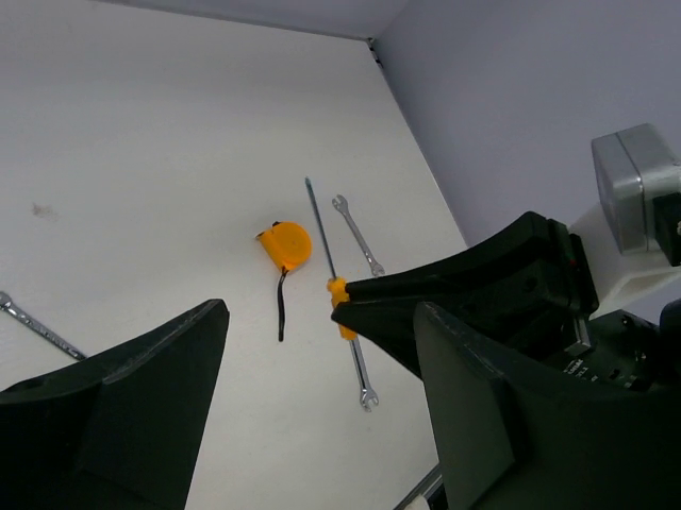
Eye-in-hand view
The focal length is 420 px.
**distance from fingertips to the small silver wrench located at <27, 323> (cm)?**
Approximately 31.9 centimetres.

